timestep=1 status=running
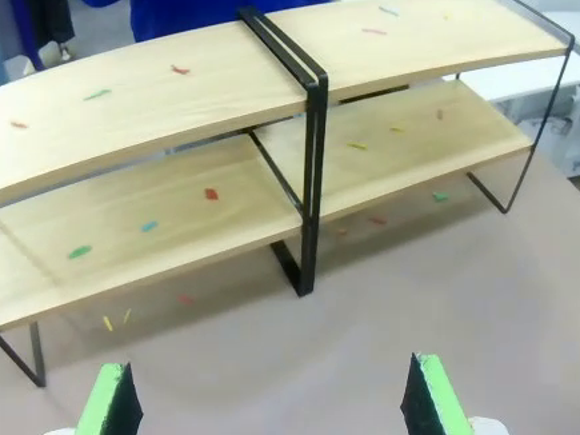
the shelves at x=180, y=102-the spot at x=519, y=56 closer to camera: The shelves at x=180, y=102.
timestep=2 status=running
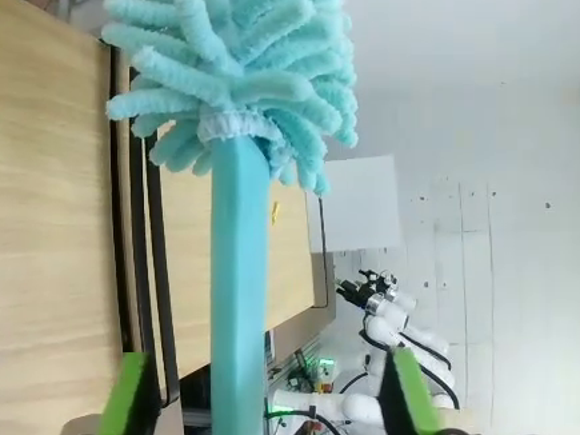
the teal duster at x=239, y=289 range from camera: 12.1 centimetres.
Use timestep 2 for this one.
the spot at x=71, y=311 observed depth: 19.8 centimetres.
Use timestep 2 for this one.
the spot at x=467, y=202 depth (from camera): 312.0 centimetres.
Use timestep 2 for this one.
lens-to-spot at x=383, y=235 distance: 210.4 centimetres.
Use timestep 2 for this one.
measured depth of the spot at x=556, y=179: 290.7 centimetres.
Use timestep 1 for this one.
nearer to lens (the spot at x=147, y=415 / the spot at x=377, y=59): The spot at x=377, y=59.
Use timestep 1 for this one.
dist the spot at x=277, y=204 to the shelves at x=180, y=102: 20.6 centimetres.
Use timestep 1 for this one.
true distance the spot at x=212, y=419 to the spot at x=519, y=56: 59.8 centimetres.
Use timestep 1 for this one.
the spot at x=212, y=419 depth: 57.4 centimetres.
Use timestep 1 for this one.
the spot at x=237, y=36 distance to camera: 53.7 centimetres.
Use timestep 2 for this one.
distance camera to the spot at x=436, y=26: 210.8 centimetres.
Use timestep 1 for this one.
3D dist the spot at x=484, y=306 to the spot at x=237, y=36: 51.8 centimetres.
